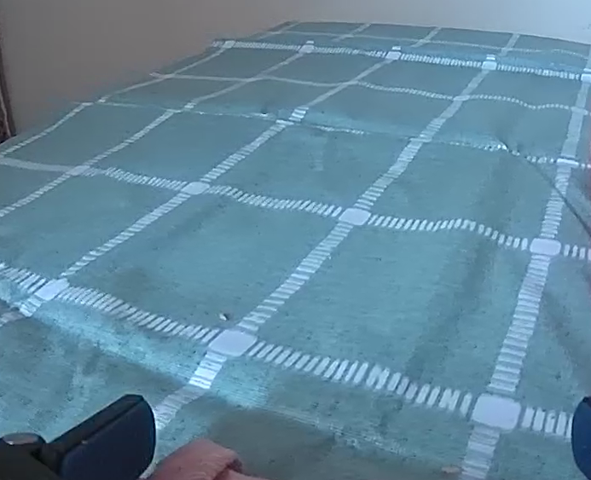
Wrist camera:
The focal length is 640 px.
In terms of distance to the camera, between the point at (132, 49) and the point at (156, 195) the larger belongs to the point at (132, 49).
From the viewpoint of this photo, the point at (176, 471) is 0.138 meters away.
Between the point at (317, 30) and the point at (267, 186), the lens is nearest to the point at (267, 186).
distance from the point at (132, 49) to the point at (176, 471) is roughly 0.937 meters
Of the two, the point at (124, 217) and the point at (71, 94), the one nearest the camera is the point at (124, 217).
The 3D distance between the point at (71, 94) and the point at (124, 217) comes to 0.821 meters.
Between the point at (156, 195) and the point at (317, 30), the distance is 0.460 meters.
